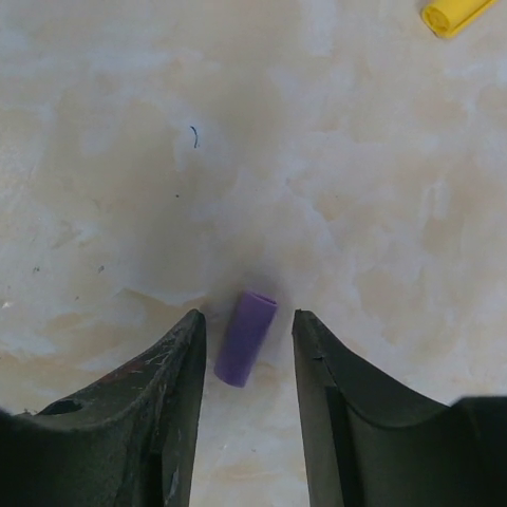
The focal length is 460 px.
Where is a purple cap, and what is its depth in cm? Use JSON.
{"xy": [256, 306], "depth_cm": 15.2}
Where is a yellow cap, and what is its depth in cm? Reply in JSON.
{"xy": [443, 21], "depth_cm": 15.6}
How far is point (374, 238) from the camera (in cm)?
16.9
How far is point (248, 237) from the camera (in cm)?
15.3
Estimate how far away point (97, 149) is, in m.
0.133
